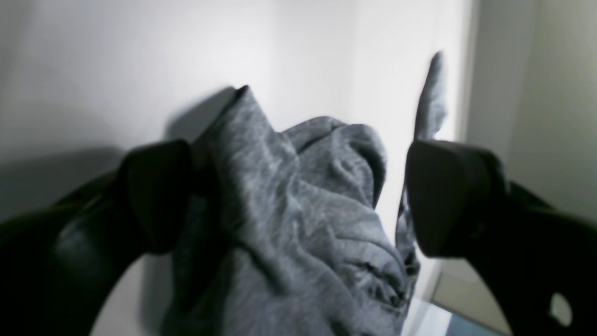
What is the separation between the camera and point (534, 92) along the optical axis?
60.8 cm

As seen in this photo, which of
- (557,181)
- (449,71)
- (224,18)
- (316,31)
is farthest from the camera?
(557,181)

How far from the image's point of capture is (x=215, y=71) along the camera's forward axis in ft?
0.48

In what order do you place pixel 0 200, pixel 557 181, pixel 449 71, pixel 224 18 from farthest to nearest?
pixel 557 181 → pixel 449 71 → pixel 224 18 → pixel 0 200

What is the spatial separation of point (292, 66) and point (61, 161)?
13.6 centimetres

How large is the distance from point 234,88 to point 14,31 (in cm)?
8.7

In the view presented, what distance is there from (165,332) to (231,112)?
11.7cm

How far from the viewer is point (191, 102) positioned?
0.14 metres

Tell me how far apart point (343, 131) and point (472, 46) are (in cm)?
56.3

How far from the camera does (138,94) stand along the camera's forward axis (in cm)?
11.9

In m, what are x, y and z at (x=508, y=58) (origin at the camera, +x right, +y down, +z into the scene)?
(0.458, -0.239, 0.597)

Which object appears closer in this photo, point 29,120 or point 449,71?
point 29,120

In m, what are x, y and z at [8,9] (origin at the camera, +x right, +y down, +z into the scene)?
(-0.091, -0.050, 0.087)

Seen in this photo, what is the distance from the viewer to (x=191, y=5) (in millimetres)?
131

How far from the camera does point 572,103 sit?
1.909ft

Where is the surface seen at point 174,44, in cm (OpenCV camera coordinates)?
(-5.6, -5.6, 12.7)

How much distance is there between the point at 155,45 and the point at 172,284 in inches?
4.42

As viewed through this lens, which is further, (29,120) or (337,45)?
(337,45)

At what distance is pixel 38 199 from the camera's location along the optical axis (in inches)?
3.88

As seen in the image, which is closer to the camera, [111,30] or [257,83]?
[111,30]

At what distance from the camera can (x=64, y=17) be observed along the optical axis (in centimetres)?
9.7

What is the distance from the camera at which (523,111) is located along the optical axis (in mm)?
643

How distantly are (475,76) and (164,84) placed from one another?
28.91 inches
